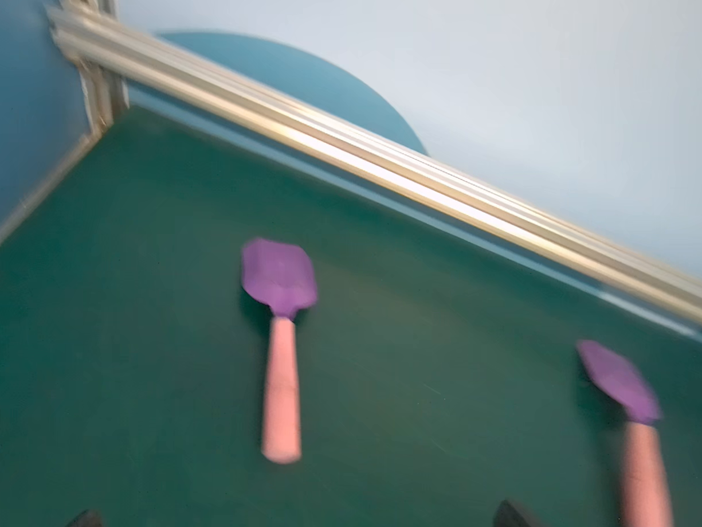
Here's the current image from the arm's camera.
Work out how far the spot at pixel x=517, y=496 is from the camera's viewpoint.
~33.5 cm
Next: the spot at pixel x=182, y=489 or the spot at pixel x=310, y=295, which is closer to the camera?
the spot at pixel x=182, y=489
Along the viewing direction, how far away is the spot at pixel x=132, y=115?
~42.8 cm
Report the depth value at the spot at pixel x=290, y=2.
~40.7 cm
Please estimate how far the spot at pixel x=310, y=295 lies from the spot at pixel x=63, y=105.
~31.3 cm
Let me know the depth of the spot at pixel x=481, y=190.
~45.2 cm
